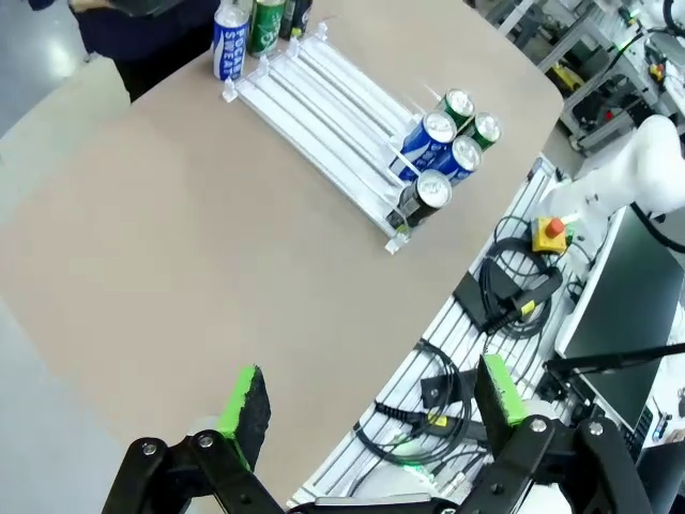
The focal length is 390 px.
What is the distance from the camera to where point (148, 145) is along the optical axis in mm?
527

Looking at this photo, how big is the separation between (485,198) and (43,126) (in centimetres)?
177.6

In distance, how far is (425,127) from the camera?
0.501 meters

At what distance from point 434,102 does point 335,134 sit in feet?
0.763

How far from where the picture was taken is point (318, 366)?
52.3cm

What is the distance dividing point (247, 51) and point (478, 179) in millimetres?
481

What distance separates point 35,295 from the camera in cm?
43.0

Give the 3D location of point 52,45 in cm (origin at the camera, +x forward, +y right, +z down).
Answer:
(137.5, -149.9, -111.6)

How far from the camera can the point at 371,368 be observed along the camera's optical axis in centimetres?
54.3

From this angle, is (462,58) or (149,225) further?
(462,58)

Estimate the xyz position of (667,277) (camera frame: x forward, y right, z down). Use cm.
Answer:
(91.1, 102.3, 5.4)

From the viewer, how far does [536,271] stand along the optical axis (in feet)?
2.795

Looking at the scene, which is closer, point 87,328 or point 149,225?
point 87,328

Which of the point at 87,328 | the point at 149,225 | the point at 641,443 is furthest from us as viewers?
the point at 641,443

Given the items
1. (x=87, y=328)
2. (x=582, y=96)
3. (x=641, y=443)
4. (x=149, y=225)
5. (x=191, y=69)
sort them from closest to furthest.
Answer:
1. (x=87, y=328)
2. (x=149, y=225)
3. (x=191, y=69)
4. (x=641, y=443)
5. (x=582, y=96)

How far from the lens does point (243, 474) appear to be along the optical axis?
0.085 meters

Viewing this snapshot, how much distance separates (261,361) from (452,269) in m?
0.334

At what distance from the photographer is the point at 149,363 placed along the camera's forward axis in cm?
46.1

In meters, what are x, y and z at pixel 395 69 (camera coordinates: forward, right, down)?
(0.695, 0.105, -0.376)

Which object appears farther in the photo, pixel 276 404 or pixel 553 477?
pixel 276 404

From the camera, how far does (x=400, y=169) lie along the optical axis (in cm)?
60.3

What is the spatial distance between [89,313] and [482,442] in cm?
72.6

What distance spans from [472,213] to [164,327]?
532 millimetres
